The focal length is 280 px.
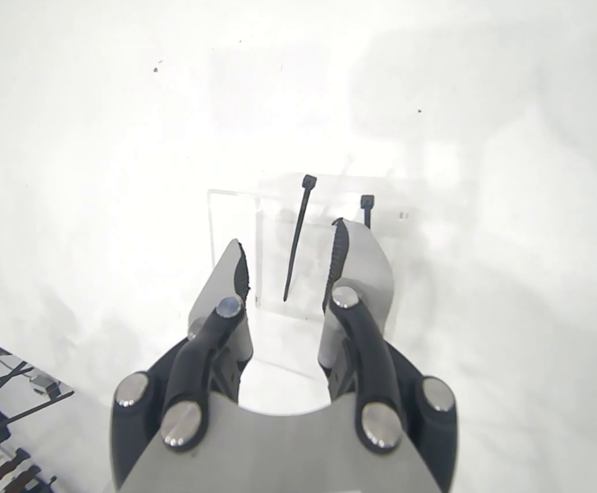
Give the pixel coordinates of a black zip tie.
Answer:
(301, 215)

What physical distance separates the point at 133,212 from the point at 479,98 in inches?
8.93

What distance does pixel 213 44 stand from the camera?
139 millimetres

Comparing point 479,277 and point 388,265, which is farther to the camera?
point 479,277

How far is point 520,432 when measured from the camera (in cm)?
14.5

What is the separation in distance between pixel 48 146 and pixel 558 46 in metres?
0.329

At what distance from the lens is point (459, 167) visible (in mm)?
119

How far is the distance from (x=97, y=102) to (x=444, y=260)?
24.7 cm

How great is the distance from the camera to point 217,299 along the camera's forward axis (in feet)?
0.297

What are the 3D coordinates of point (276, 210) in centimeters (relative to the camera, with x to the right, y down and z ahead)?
(-1.2, -2.2, 15.7)

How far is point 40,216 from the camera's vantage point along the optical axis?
0.247 meters

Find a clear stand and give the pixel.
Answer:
(231,226)

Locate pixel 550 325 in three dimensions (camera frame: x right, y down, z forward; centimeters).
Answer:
(11.9, 3.7, 12.6)

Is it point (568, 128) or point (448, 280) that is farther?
point (448, 280)

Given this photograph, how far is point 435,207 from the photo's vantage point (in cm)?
12.7

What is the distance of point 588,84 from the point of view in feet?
0.321

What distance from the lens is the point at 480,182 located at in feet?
0.388

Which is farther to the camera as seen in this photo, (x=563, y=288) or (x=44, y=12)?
(x=44, y=12)
